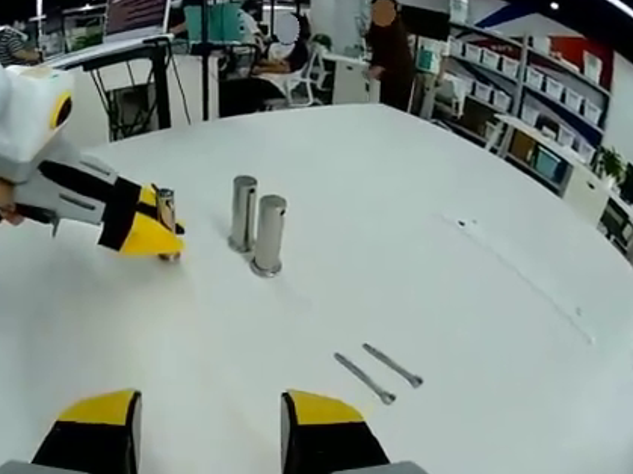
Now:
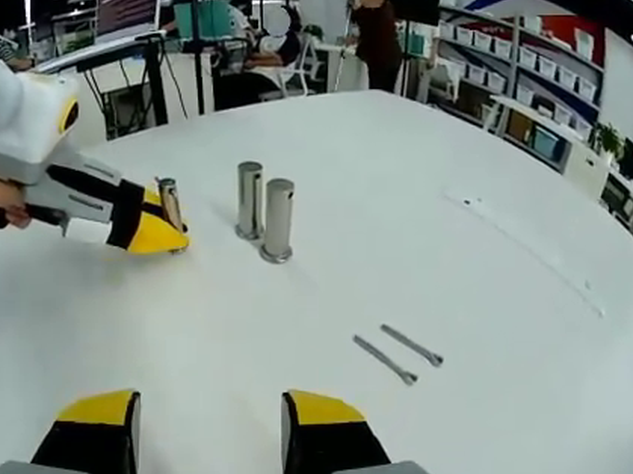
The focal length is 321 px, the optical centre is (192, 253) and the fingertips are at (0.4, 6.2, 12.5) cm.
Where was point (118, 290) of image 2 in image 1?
[110, 294]
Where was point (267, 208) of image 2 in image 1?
[259, 223]
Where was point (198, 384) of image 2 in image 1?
[188, 391]
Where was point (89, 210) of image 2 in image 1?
[81, 210]
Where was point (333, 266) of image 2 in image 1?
[321, 283]
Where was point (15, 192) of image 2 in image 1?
[5, 190]
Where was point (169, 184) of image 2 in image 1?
[167, 196]
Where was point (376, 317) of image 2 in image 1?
[360, 336]
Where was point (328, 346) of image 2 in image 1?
[314, 360]
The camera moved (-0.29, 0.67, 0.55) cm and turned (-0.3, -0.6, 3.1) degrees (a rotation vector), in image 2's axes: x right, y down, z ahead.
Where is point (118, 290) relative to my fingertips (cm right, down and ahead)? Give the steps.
Same point in image 1: (110, 294)
Lens distortion: small
Without the rotation = (110, 294) rotated by (0.3, 0.6, -3.1) degrees = (116, 296)
Parallax in y = 296 - 290 = 6 px, too small to triangulate
Depth ~ 24.1 cm
Right of the camera ~ -5.7 cm
Down from the camera ~ 2.9 cm
Offset = (right, down, depth) - fingertips = (-5.7, 2.9, 24.1) - (0.4, 6.2, 12.5) = (-6.1, -3.3, 11.6) cm
Between the fingers? no
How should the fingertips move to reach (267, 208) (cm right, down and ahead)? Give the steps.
Same point in image 1: (259, 223)
Lens distortion: small
Without the rotation = (259, 223) rotated by (0.3, 0.6, -3.1) degrees = (261, 218)
Parallax in y = 218 - 208 = 10 px
Pixels from centre = 218 - 253 = -35 px
Depth = (focal length * move down - pixels from centre * move ahead) / parallax = (321 * 0.67 - (-35) * 0.55) / 10 = (215.07 - (-19.25)) / 10 = 234.32 / 10 = 23.4 cm
Right of the camera = (x - centre x) * depth / focal length = (267 - 192) * 23.4 / 321 = 5.5 cm
Down from the camera = (y - centre y) * depth / focal length = (208 - 253) * 23.4 / 321 = -3.3 cm
Offset = (right, down, depth) - fingertips = (5.5, -3.3, 23.4) - (0.4, 6.2, 12.5) = (5.1, -9.5, 10.9) cm
Between the fingers? no
